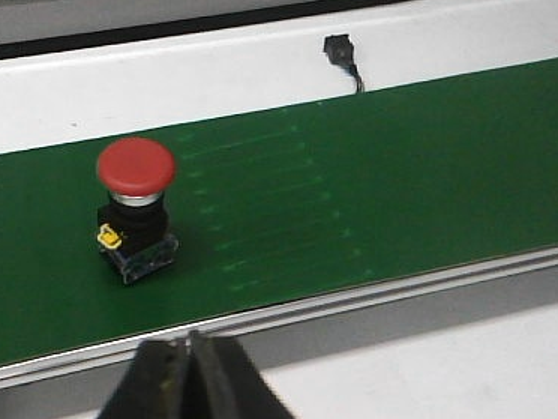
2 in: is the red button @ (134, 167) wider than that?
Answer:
No
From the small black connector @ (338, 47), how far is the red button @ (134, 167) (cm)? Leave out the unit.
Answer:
34.6
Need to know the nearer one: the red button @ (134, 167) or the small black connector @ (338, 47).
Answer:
red button
